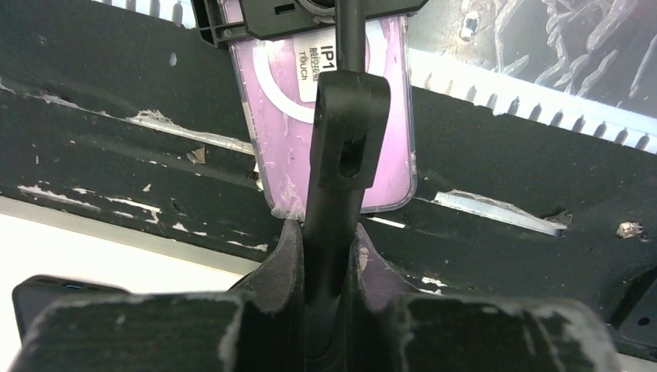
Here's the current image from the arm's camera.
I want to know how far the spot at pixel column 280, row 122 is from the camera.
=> Around 157 millimetres.
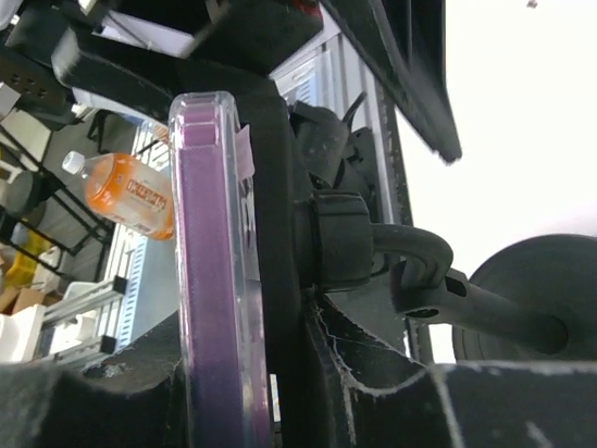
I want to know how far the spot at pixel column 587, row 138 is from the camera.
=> Around 426 millimetres.
